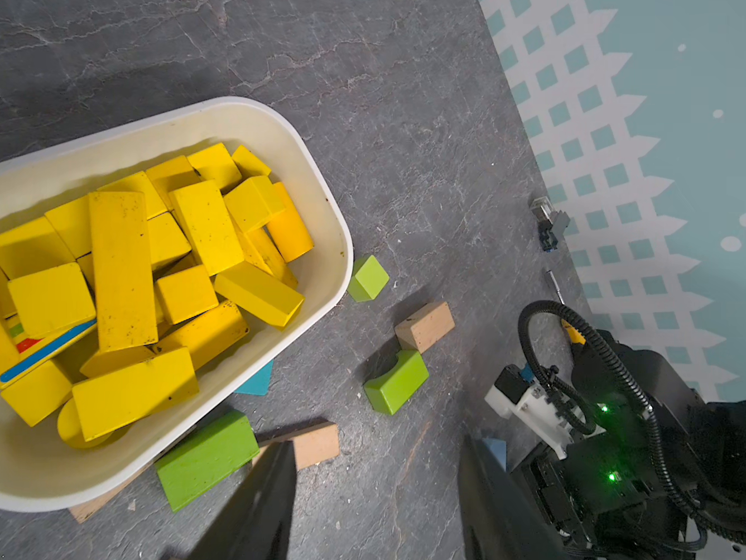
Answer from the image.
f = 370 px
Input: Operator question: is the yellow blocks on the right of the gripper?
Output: No
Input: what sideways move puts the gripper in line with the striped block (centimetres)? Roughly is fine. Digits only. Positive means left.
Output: +19
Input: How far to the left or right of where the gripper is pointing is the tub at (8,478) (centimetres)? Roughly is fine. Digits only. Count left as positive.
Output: +18
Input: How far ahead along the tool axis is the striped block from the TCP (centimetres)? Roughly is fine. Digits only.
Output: 11
